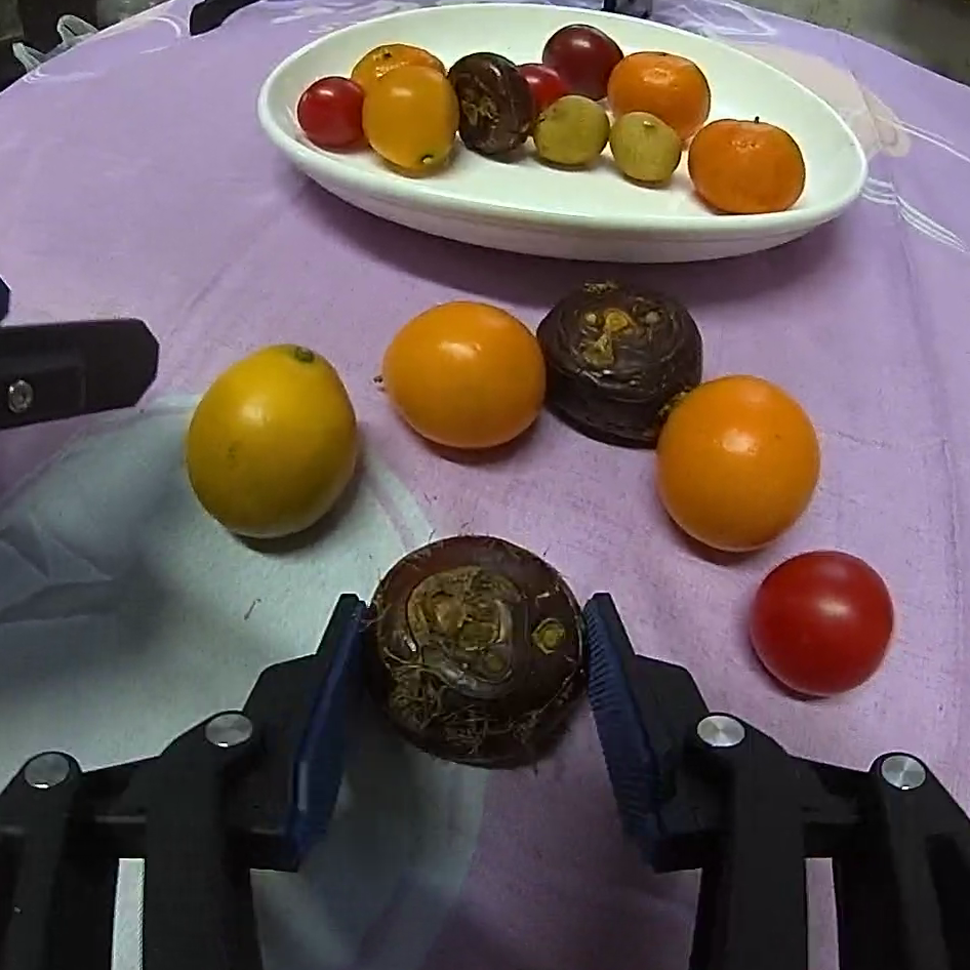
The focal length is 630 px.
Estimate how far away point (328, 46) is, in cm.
25.7
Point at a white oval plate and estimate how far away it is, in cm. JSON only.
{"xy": [630, 232], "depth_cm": 15.4}
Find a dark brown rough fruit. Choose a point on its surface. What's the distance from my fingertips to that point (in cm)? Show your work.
Where the fingertips would meet: pixel (483, 625), depth: about 12.9 cm
Dark brown rough fruit: pixel (476, 672), depth: about 10.1 cm
Forward = object depth - fingertip depth = 10.1 - 12.9 = -2.8 cm
Right of the fingertips: about -0.1 cm
Down from the fingertips: about 0.0 cm
Distance = sqrt(forward^2 + right^2 + down^2) = sqrt((-2.8)^2 + (-0.1)^2 + 0.0^2) = 2.8 cm
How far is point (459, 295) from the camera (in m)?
0.186
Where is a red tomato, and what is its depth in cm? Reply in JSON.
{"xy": [823, 615], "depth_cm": 10.4}
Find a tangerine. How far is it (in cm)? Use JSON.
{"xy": [738, 453], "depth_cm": 12.0}
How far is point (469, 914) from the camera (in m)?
0.092
